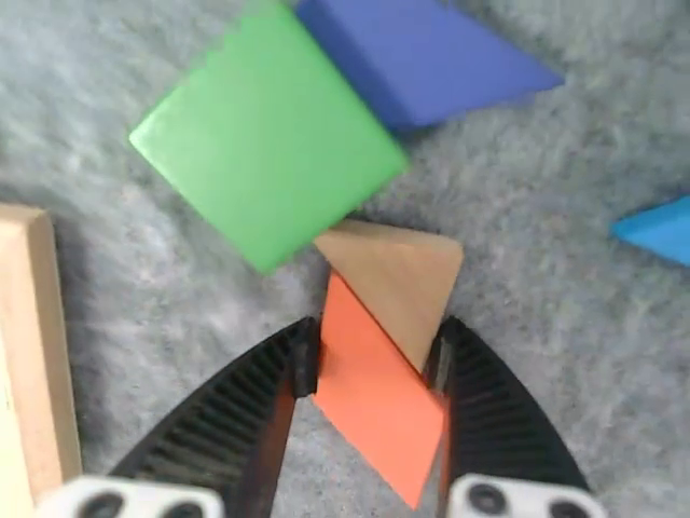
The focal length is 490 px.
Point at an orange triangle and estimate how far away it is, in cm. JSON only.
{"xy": [378, 398], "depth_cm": 11.3}
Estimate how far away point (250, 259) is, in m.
0.09
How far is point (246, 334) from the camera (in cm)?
11.7
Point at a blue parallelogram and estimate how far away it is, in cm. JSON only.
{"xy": [422, 55], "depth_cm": 8.3}
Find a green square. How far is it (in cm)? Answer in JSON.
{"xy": [270, 134], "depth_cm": 8.1}
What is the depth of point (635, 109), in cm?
9.4
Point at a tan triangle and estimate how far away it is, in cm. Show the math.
Pixel: (395, 274)
Opposite edges: (365, 307), (449, 237)
Span in pixels = √((449 - 365)² + (307 - 237)²) = 109 px
Physical span ≈ 2.3 cm
Distance from the camera = focal length × physical span / span in pixels = 490 × 2.3 / 109 = 10.3 cm
